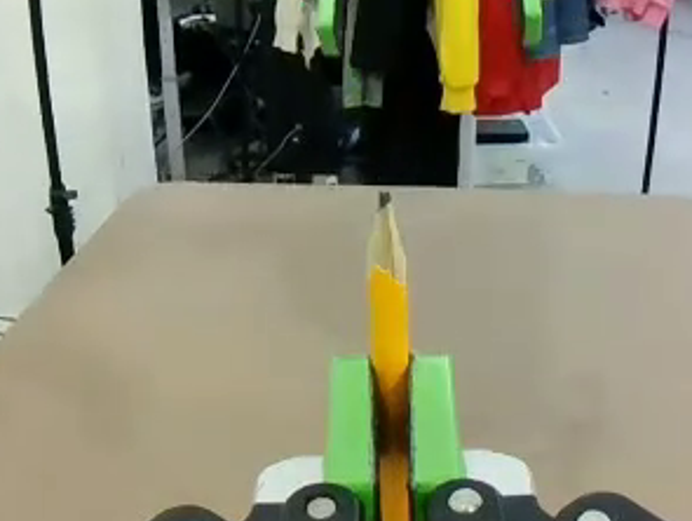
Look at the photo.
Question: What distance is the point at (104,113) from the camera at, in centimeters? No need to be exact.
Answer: 194 cm

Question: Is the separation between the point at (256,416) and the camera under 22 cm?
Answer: Nope

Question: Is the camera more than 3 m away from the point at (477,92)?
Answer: Nope

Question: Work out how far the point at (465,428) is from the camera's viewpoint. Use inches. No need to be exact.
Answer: 20 in

